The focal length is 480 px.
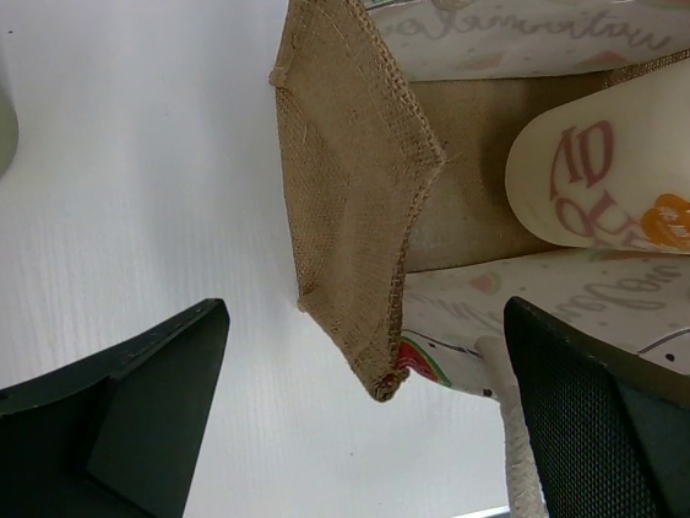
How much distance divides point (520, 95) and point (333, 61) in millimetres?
180

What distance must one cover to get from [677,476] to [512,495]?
3.57 inches

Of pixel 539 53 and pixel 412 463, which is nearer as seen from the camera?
pixel 539 53

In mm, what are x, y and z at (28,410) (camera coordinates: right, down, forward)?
(-44, 21, 68)

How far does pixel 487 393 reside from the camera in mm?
149

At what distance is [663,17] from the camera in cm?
19.0

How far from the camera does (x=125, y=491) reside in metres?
0.092

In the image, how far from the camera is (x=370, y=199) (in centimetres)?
17.9

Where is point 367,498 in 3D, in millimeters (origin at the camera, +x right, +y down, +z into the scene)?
(14, 152, 305)

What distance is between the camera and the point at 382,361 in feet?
0.453

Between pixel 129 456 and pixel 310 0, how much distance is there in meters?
0.129

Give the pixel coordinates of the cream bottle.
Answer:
(646, 162)

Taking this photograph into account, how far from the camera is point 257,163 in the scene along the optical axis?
0.895 ft

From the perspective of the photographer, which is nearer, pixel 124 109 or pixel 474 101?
pixel 124 109

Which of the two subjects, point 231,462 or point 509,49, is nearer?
point 509,49

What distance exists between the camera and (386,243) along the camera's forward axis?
0.491 ft

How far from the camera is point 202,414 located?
13.2 cm

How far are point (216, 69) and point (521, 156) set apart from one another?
17.8cm
